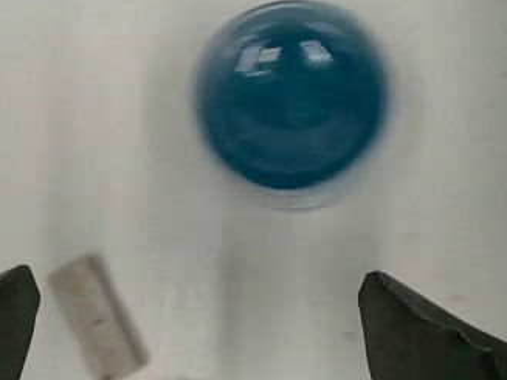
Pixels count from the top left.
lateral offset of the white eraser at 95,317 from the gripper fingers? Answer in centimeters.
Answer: 4.6 centimeters left
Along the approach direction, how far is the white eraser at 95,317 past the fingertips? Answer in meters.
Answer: 0.044 meters
